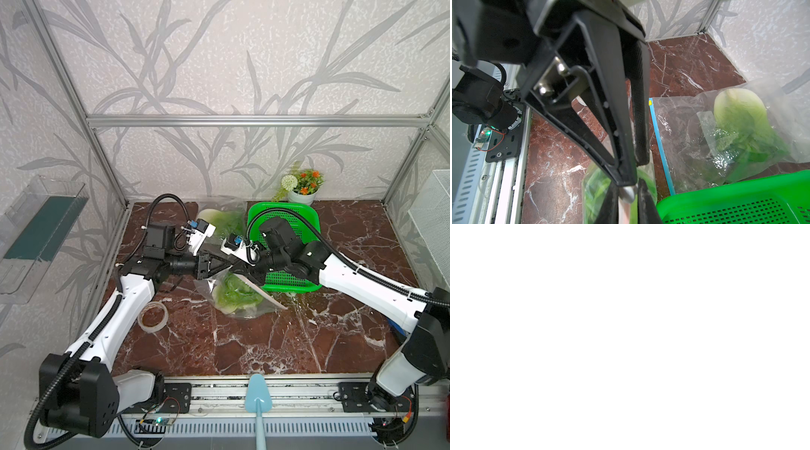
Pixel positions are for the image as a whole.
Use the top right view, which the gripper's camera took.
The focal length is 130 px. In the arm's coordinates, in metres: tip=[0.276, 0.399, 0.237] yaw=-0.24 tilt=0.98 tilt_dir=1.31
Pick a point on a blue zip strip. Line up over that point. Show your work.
Blue zip strip: pixel (661, 147)
Going straight down, the gripper lands at: (627, 184)
Offset right in the image ~ 0.098 m
Offset up in the image ~ 0.088 m
Image right, in the arm's axes = (cos(yaw), sin(yaw)) = (cos(-0.24), sin(-0.24)) = (0.971, -0.238)
Image up, in the arm's axes = (-sin(yaw), cos(yaw)) = (0.238, 0.971)
Move = offset right * image right + offset up * image up = 0.098 * (0.971, -0.238) + 0.088 * (0.238, 0.971) = (0.116, 0.062) m
Goal = tip + move = (0.276, 0.399) + (0.116, 0.062) = (0.392, 0.461) m
Distance to move = sqrt(0.116**2 + 0.062**2) = 0.132 m
Already lined up (within 0.02 m)? 0.132 >= 0.02, so no
